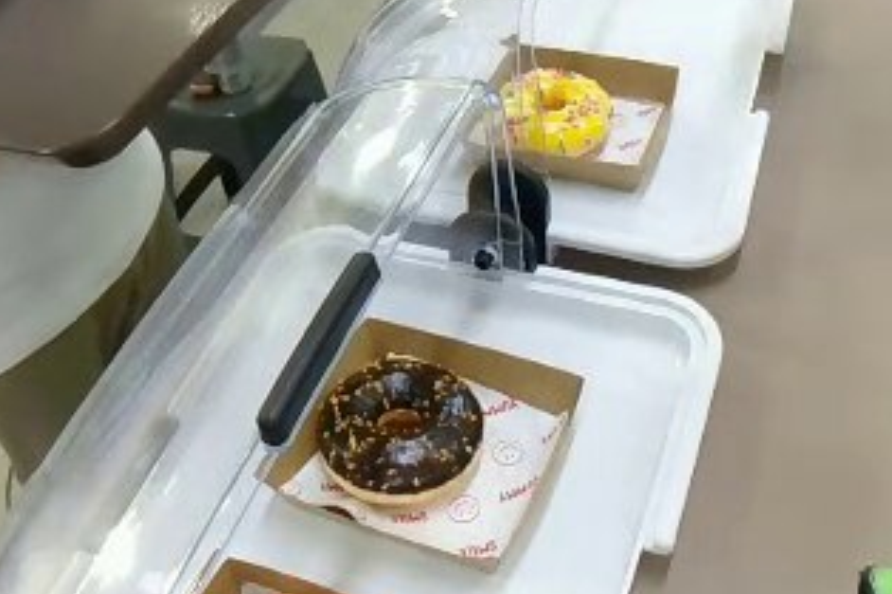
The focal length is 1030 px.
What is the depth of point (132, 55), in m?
0.530
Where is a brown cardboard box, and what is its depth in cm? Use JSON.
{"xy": [526, 382], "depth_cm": 59.4}
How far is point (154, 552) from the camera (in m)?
0.365
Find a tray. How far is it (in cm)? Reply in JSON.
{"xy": [52, 44], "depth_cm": 54.7}
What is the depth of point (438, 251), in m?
0.674
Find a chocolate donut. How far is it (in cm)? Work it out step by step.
Pixel: (401, 427)
Opposite edges: (319, 432), (481, 432)
Size in pixels = 481 - 319 = 162 px
True size: about 8.9 cm
Depth = focal length * true size / size in pixels = 1030 * 8.9 / 162 = 56.6 cm
